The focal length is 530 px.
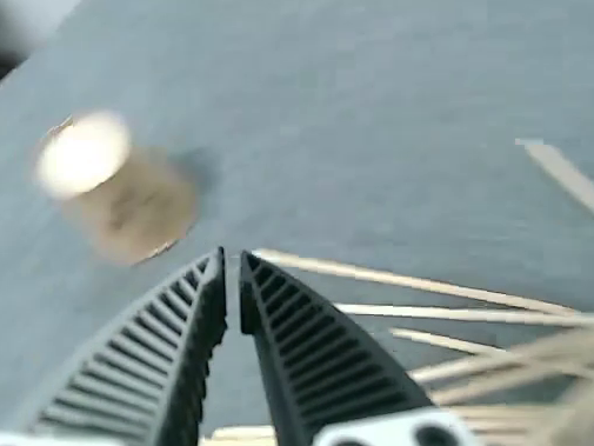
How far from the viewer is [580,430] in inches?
11.75

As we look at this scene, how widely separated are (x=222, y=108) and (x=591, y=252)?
255 mm

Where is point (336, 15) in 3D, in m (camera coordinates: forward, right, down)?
(0.411, 0.031, -0.161)

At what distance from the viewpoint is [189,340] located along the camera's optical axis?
9.9cm

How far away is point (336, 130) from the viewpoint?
371 millimetres

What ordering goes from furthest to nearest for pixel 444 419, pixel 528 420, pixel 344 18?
1. pixel 344 18
2. pixel 528 420
3. pixel 444 419

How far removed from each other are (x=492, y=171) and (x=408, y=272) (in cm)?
9.0

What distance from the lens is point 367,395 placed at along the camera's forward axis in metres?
0.088

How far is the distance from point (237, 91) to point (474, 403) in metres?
0.255

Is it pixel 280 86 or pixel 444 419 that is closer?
pixel 444 419

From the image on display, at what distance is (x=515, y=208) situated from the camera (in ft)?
1.116

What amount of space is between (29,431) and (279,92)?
0.334 metres

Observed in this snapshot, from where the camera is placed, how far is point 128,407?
8.3 centimetres

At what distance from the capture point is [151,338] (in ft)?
0.323

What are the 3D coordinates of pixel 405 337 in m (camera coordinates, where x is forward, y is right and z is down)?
(0.310, 0.061, 0.064)

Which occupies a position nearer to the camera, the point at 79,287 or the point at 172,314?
the point at 172,314

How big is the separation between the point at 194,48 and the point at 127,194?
0.157m

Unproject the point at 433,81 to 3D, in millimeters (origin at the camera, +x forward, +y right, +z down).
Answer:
(383, 97, -101)

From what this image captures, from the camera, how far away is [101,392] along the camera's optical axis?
8.6 centimetres

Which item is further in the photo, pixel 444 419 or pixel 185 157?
pixel 185 157

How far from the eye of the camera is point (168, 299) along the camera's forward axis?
0.112m

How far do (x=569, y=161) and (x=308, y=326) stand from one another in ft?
1.010

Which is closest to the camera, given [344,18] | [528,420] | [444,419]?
[444,419]
